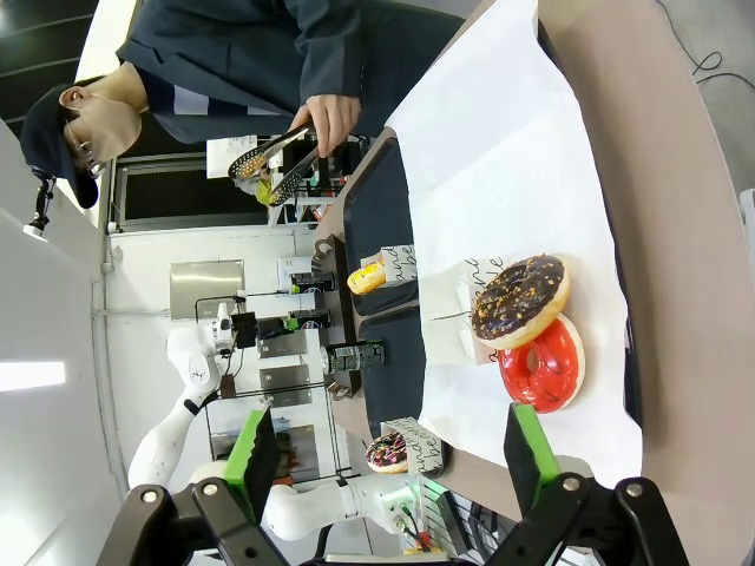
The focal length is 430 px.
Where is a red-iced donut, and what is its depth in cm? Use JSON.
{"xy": [544, 362], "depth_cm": 32.6}
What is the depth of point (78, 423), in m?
2.768
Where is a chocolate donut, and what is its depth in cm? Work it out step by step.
Position in the image: (518, 294)
Opposite edges: (481, 342), (562, 261)
Span in the image = sqrt((562 - 481)^2 + (342 - 261)^2) = 115 px
Physical span ≈ 9.2 cm
Distance = focal length * physical span / span in the image = 430 * 9.2 / 115 = 34.4 cm
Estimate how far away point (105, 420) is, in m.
3.239
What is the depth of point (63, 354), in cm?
270.2
